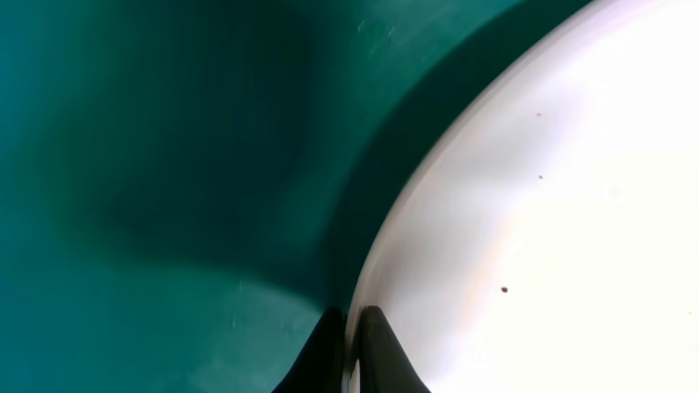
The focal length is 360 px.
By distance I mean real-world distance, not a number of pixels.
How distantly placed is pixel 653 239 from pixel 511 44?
2.82 inches

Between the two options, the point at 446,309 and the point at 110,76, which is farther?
the point at 446,309

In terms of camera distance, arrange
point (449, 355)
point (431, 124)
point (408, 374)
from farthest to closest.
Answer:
1. point (449, 355)
2. point (431, 124)
3. point (408, 374)

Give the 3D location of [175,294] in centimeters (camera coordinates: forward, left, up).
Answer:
(9.3, 4.5, -2.5)

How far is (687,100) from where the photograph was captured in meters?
0.086

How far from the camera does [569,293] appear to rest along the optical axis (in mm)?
104

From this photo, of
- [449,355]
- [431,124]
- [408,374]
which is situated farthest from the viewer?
[449,355]

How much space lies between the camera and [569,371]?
116mm

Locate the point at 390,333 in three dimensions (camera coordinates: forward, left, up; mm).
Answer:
(77, -9, -29)

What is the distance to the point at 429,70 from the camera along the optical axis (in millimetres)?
77

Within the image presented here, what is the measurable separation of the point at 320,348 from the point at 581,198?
0.246ft

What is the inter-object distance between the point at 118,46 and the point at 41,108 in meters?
0.021

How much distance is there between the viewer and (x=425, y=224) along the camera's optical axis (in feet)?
0.295

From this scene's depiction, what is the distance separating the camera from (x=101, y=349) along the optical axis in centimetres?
9.7

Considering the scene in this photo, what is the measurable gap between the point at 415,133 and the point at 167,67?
5.4 cm

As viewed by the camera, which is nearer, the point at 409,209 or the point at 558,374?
the point at 409,209

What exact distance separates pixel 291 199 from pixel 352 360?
0.046 metres

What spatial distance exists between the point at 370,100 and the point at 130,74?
49 millimetres

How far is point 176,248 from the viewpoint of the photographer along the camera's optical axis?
8.8cm

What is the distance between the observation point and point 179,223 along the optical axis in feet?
0.283

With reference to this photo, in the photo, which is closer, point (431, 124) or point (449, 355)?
point (431, 124)

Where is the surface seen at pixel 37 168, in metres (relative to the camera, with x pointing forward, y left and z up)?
(0.078, 0.068, 0.006)

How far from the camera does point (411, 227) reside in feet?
0.294
